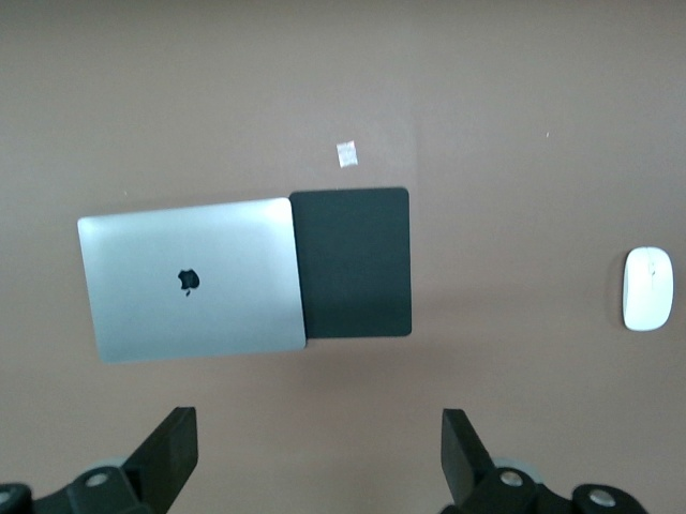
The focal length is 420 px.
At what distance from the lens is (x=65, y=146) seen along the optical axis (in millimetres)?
573

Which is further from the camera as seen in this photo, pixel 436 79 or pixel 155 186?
pixel 155 186

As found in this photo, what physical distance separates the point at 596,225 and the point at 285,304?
43.5 cm

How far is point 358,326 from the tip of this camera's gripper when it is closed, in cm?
42.4

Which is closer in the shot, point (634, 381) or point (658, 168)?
point (658, 168)

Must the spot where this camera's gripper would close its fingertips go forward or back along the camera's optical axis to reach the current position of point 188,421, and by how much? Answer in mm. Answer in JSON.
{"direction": "back", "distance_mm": 20}

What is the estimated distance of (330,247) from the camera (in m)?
0.573

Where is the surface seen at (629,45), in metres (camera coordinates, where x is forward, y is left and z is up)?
(0.524, -0.360, 0.275)

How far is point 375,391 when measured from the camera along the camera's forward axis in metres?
0.598

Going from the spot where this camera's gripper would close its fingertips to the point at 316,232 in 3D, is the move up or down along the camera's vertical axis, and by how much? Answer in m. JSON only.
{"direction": "up", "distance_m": 0.102}

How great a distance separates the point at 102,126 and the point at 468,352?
1.963 feet

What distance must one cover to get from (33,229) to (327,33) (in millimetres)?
496

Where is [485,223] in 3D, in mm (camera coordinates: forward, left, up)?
(561, -187, 52)

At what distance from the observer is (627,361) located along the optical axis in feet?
1.892

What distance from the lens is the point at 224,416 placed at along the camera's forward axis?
613mm

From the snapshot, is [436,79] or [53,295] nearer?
[436,79]

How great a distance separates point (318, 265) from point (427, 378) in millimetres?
224

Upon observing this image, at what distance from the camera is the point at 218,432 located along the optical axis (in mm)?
617

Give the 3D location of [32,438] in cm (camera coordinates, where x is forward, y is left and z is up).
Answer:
(63.3, 48.2, -27.2)

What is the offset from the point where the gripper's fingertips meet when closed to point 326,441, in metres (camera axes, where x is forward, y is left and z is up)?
(0.447, 0.019, -0.204)

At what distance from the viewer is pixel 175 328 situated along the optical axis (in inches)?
23.13

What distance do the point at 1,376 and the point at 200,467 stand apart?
0.330 meters

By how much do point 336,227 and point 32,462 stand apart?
0.595 m

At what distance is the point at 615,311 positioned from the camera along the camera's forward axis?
22.39 inches

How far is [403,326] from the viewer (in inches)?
22.96
